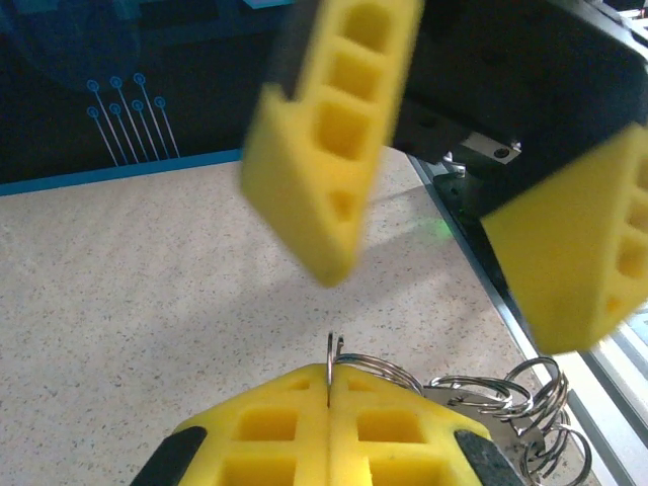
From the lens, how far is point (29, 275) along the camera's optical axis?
17.76 inches

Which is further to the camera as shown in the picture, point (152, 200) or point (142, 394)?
point (152, 200)

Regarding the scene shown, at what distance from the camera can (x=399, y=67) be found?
0.080 meters

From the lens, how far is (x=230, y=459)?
0.058 metres

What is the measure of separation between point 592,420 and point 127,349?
36.3cm

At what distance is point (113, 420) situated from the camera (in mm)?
294

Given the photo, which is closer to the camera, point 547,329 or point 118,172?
point 547,329

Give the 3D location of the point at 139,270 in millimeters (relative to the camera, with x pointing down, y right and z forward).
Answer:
(31, -204, 434)

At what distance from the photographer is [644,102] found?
0.100m

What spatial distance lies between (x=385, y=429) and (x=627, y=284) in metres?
0.072

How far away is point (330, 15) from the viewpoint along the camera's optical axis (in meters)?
0.076

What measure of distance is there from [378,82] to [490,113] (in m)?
0.071

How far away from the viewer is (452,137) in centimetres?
14.2

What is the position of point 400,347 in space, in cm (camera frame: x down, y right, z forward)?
(8.5, 6.1, 31.6)

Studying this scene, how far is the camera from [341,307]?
1.174 feet

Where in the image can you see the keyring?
[331, 352]

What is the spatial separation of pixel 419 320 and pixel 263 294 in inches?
5.85

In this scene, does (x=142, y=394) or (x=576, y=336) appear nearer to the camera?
(x=576, y=336)
